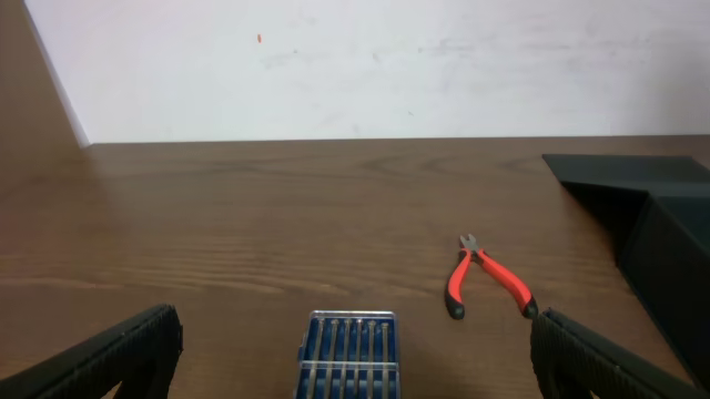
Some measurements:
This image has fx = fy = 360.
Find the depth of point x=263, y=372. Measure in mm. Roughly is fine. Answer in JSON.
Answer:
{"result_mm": 263}
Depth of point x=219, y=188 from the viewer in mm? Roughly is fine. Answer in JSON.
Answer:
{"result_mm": 502}
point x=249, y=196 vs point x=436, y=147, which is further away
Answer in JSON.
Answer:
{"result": "point x=436, y=147"}
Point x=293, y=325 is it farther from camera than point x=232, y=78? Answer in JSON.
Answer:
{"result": false}
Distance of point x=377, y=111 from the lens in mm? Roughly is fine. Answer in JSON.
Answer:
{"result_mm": 593}
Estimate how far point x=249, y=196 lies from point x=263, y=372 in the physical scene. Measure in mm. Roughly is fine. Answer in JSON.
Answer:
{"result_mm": 265}
